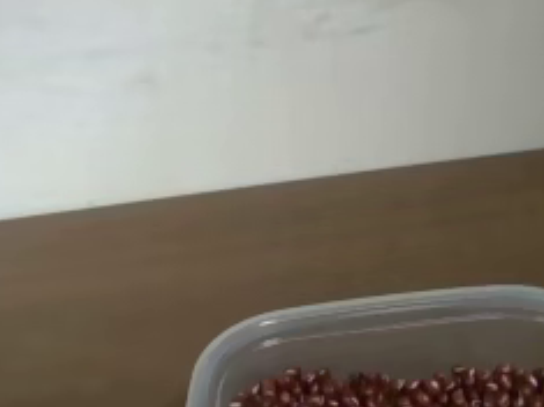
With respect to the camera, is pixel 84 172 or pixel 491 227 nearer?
pixel 491 227

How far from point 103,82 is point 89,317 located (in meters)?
0.207

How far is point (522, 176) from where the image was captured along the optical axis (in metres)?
0.576

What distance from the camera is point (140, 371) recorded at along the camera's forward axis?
41.5cm

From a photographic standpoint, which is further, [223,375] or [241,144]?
[241,144]

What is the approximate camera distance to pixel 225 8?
57.5 centimetres

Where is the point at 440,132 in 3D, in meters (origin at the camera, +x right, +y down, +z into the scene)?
(0.135, -0.055, 0.614)

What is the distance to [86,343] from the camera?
448 mm

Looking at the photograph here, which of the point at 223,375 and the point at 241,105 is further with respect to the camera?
the point at 241,105

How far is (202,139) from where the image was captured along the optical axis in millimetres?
616

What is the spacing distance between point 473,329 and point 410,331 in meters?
0.025

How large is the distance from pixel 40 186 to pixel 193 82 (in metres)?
0.159

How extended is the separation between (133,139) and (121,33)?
0.084m

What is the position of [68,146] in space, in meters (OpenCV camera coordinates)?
(-0.166, -0.045, 0.617)

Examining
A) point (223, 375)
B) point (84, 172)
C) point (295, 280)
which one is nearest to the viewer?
point (223, 375)

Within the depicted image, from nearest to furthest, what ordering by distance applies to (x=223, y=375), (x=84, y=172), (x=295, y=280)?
1. (x=223, y=375)
2. (x=295, y=280)
3. (x=84, y=172)

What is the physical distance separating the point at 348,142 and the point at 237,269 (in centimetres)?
16.8

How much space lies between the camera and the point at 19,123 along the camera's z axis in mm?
610

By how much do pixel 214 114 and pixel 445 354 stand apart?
1.135 ft

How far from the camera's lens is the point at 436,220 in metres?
0.532

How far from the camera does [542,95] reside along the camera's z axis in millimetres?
602

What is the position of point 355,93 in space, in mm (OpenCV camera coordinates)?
(65, -85, 602)

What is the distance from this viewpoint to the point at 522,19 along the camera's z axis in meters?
0.579
